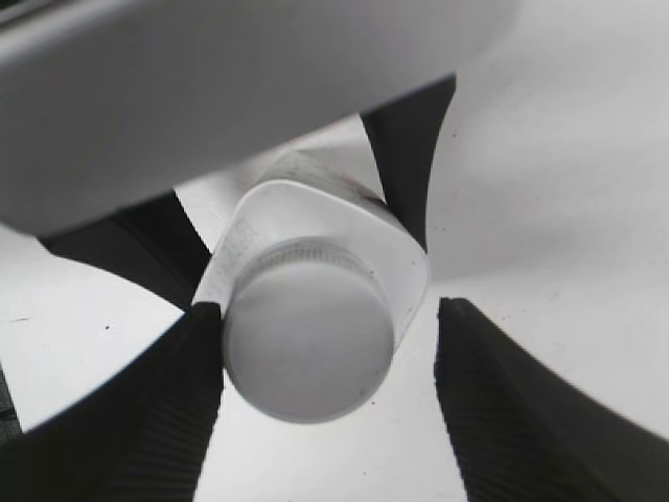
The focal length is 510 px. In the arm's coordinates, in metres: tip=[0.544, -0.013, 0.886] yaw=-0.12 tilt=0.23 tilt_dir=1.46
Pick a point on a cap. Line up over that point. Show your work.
Cap: at (308, 329)
Where the gripper would land: (332, 339)
Gap right in the picture: about -0.006 m
Gap up in the picture: about 0.005 m
Picture right, in the arm's axes = (cos(yaw), sin(yaw)) = (cos(-0.12), sin(-0.12)) = (0.993, -0.120)
Picture up, in the arm's axes = (-sin(yaw), cos(yaw)) = (0.120, 0.993)
Move = gap right * picture right + gap up * picture up = -0.006 * (0.993, -0.120) + 0.005 * (0.120, 0.993) = (-0.005, 0.006) m
Target = tip + move = (0.544, -0.013) + (-0.005, 0.006) = (0.539, -0.007) m
Distance to move = sqrt((-0.005)^2 + 0.006^2) = 0.008 m
Already lined up (within 0.02 m)? 0.008 < 0.02, so yes
